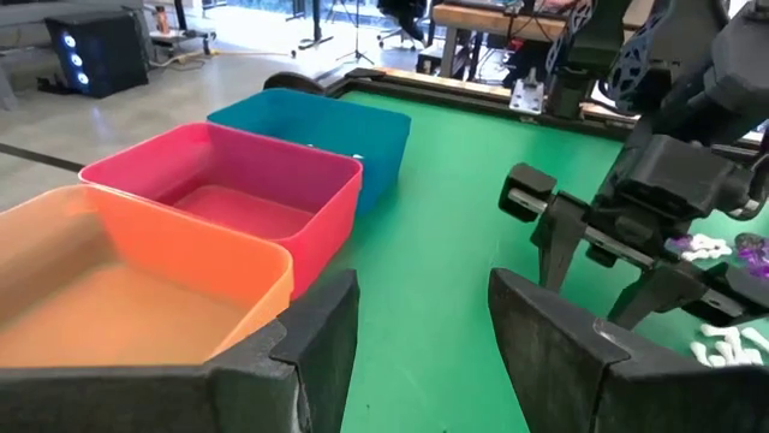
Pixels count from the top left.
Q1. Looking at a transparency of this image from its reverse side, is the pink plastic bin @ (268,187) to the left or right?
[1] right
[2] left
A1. 1

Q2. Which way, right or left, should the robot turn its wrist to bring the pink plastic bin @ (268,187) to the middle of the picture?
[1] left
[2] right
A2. 1

